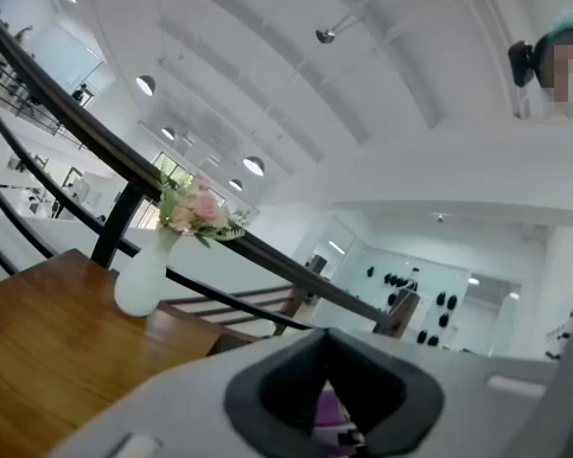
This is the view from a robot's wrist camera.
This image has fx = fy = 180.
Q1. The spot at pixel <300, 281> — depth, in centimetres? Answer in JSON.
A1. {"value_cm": 78.4}

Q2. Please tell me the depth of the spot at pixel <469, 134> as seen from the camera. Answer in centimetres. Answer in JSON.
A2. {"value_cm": 157.6}

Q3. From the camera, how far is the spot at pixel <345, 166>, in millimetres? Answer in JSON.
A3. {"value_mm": 3456}

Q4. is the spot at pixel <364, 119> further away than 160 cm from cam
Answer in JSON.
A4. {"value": true}

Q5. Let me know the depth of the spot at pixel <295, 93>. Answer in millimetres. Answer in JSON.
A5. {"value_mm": 3320}

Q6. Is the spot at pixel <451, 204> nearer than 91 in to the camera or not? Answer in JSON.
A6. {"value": true}

